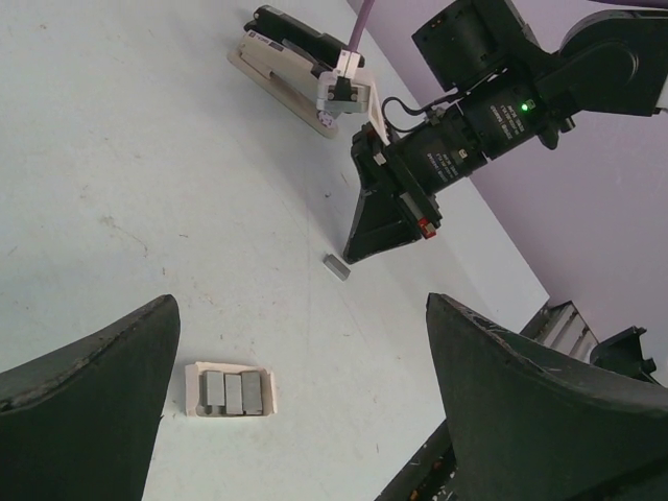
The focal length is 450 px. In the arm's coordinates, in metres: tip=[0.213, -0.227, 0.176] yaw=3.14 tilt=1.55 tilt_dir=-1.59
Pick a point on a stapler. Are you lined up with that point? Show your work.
Stapler: at (293, 60)
Going straight down, the gripper lands at: (135, 429)
Error right in the image ≈ 0.065 m
Error up in the image ≈ 0.390 m
Image right, in the arm's axes = (cos(yaw), sin(yaw)) = (cos(3.14), sin(3.14)) = (-1.000, 0.002)
Image up, in the arm's axes = (-sin(yaw), cos(yaw)) = (-0.002, -1.000)
Move = error right × image right + error up × image up = 0.065 × (-1.000, 0.002) + 0.390 × (-0.002, -1.000) = (-0.066, -0.390) m
Target = tip + move = (0.213, -0.227) + (-0.066, -0.390) = (0.147, -0.617) m
Length of the move = √((-0.066)² + (-0.390)²) = 0.396 m
Lined up (within 0.02 m)? 0.396 ≥ 0.02, so no
